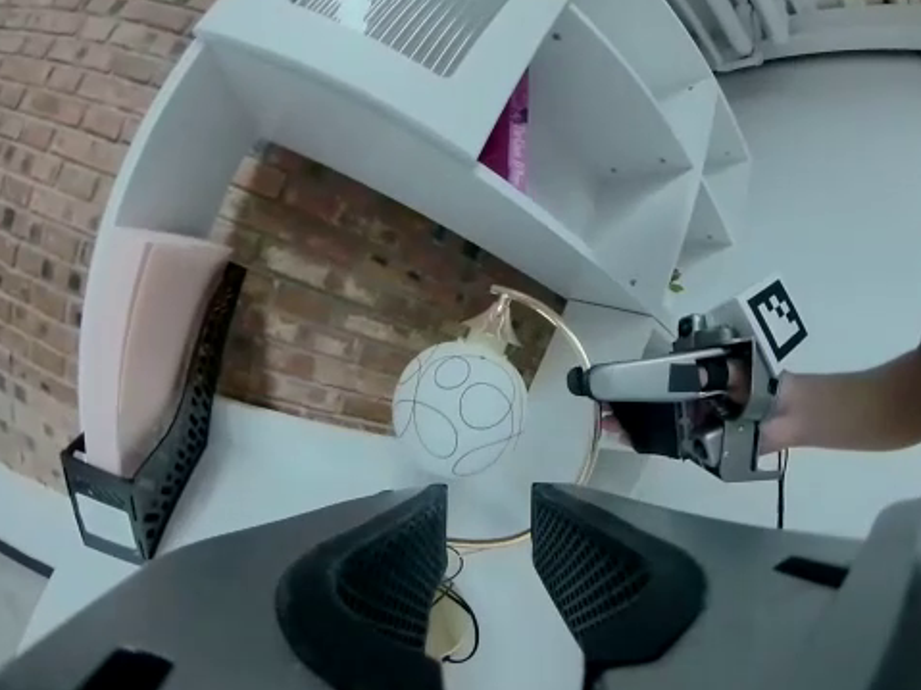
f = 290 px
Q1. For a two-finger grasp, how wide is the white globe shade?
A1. 115 mm

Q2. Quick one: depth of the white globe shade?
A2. 227 mm

